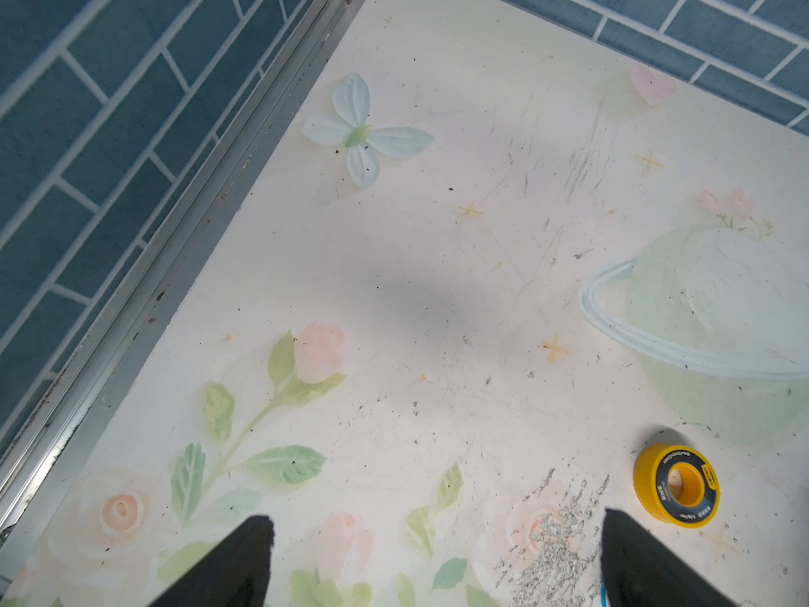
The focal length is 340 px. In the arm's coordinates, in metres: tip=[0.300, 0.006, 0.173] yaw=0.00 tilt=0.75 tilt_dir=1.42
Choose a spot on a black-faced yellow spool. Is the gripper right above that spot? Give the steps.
Black-faced yellow spool: pixel (676, 481)
Spot straight below the gripper: (405, 461)
Offset right in the image ≈ 0.210 m
Offset up in the image ≈ -0.017 m
Image right, in the arm's axes = (cos(yaw), sin(yaw)) = (cos(0.00), sin(0.00)) = (1.000, 0.000)
Image up, in the arm's axes = (-sin(yaw), cos(yaw)) = (0.000, 1.000)
Move = offset right · image right + offset up · image up = 0.210 · (1.000, 0.000) + (-0.017) · (0.000, 1.000) = (0.210, -0.017) m
Goal = tip + move = (0.300, 0.006) + (0.210, -0.017) = (0.510, -0.011) m
Distance to move = √(0.210² + (-0.017)²) = 0.211 m
Lined up (within 0.02 m)? 0.211 ≥ 0.02, so no
